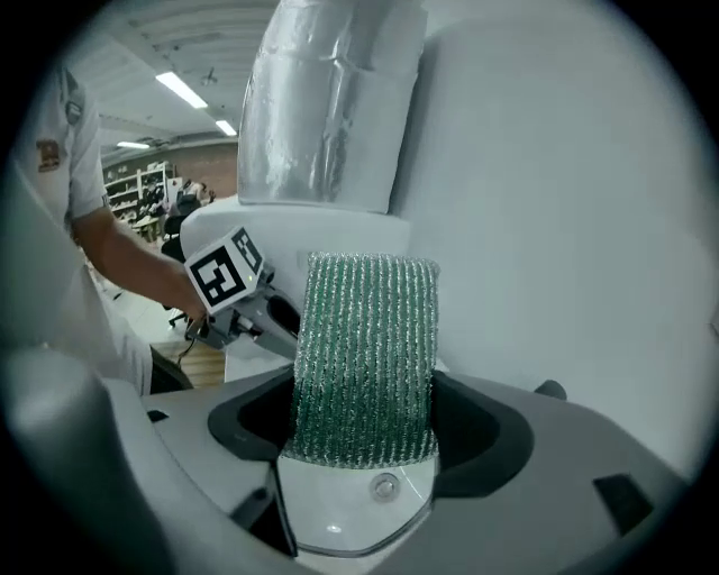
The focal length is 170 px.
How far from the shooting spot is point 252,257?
0.596 feet

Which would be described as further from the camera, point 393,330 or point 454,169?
point 454,169

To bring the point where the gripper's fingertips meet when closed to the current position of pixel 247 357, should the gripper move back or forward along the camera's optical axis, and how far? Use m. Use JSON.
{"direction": "forward", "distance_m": 0.161}

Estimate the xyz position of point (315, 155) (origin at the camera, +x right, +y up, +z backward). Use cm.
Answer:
(-9.7, 27.4, -29.5)

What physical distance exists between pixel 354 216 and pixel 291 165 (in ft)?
0.561

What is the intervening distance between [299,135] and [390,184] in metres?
0.242

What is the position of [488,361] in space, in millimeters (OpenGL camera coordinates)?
(243, -143, -268)

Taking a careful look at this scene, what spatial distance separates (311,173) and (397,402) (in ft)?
1.318

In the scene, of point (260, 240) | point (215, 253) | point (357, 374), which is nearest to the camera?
point (357, 374)

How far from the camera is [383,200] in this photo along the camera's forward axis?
1.346 ft

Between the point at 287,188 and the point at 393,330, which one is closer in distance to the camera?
the point at 393,330

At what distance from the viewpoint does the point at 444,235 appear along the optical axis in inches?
13.66

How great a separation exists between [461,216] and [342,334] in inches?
13.94

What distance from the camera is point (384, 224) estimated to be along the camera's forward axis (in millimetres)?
386

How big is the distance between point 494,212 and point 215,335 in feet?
1.590

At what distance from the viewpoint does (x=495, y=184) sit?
23.2cm

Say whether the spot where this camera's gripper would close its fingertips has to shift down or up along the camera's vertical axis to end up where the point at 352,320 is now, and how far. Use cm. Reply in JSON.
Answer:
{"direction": "up", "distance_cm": 3.6}

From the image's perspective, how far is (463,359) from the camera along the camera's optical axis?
31.7cm

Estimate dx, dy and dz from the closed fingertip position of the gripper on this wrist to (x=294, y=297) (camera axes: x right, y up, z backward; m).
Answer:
(-0.147, 0.030, -0.269)

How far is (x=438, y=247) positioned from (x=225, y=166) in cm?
353.6

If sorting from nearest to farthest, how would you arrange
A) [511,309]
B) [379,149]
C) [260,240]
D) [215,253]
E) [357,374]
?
[357,374] < [215,253] < [511,309] < [260,240] < [379,149]

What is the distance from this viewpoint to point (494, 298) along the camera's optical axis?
26.3cm

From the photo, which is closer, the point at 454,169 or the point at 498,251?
the point at 498,251

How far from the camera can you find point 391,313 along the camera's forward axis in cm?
8.4

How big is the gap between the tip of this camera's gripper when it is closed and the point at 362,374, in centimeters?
3.8

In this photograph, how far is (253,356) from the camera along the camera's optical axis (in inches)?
10.76

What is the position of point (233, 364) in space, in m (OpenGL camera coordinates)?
(-0.233, -0.140, -0.249)
